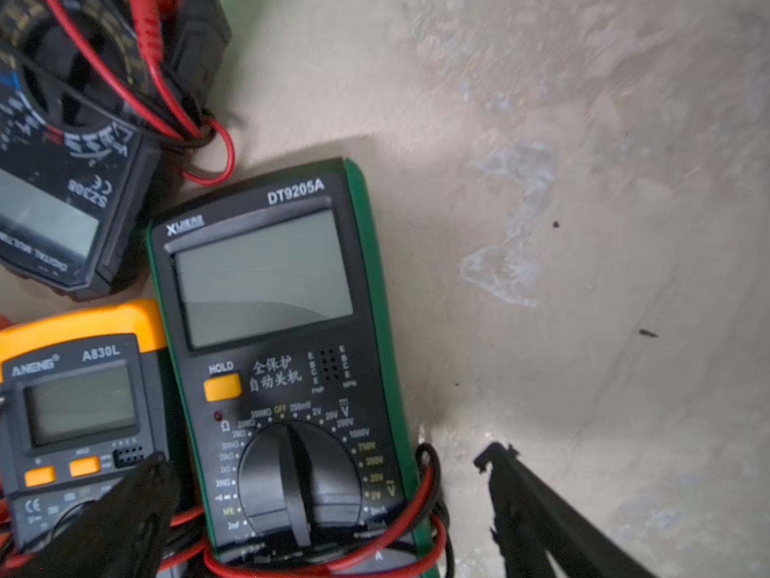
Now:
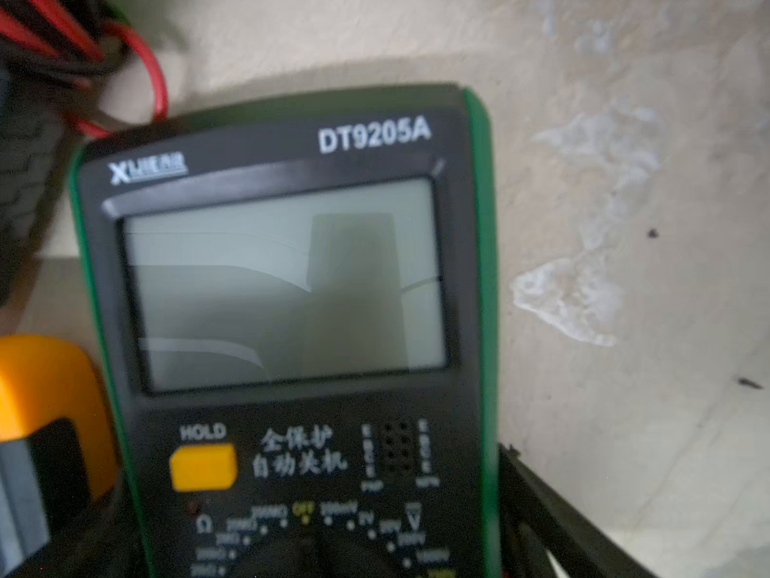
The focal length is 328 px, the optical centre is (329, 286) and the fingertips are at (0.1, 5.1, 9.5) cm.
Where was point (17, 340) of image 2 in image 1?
[145, 300]
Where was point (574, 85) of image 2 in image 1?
[489, 131]
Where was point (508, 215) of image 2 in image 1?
[451, 217]
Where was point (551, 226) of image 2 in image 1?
[482, 223]
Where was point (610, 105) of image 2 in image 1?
[514, 141]
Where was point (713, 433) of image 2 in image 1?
[625, 372]
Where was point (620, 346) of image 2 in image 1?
[542, 306]
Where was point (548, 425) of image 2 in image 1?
[494, 366]
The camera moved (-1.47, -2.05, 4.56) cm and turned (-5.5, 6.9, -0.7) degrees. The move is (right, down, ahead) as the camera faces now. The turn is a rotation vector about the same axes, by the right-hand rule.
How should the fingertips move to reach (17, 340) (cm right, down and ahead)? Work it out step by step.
Match in image 1: (145, 300)
Lens distortion: small
With the camera's turn undone = (145, 300) rotated by (5.5, -6.9, 0.7) degrees = (89, 266)
Disparity in y = 266 - 340 = -74 px
Pixels from centre = 266 - 286 = -20 px
Depth = (focal length * move down - pixels from centre * move ahead) / disparity = (328 * (-2.05) - (-20) * 4.56) / (-74) = (-672.4 - (-91.2)) / (-74) = -581.2 / (-74) = 7.9 cm
Right of the camera = (x - centre x) * depth / focal length = (17 - 329) * 7.9 / 328 = -7.5 cm
Down from the camera = (y - centre y) * depth / focal length = (340 - 286) * 7.9 / 328 = 1.3 cm
Offset = (right, down, depth) - fingertips = (-7.5, 1.3, 7.9) - (0.1, 5.1, 9.5) = (-7.6, -3.8, -1.6) cm
If I closed now, would that point be between the fingertips? no
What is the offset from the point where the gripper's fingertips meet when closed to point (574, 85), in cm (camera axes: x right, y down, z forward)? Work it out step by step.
Match in image 1: (489, 131)
Lens distortion: small
With the camera's turn undone = (489, 131) rotated by (5.5, -6.9, 0.7) degrees = (451, 102)
Disparity in x = 451 - 574 = -123 px
Pixels from centre = 451 - 329 = 122 px
Depth = (focal length * move right - pixels from centre * move ahead) / disparity = (328 * (-1.47) - 122 * 4.56) / (-123) = (-482.16 - 556.32) / (-123) = -1038.48 / (-123) = 8.4 cm
Right of the camera: about 6.4 cm
Down from the camera: about -4.9 cm
Offset = (right, down, depth) - fingertips = (6.4, -4.9, 8.4) - (0.1, 5.1, 9.5) = (6.3, -10.0, -1.1) cm
If I closed now, would that point be between the fingertips? no
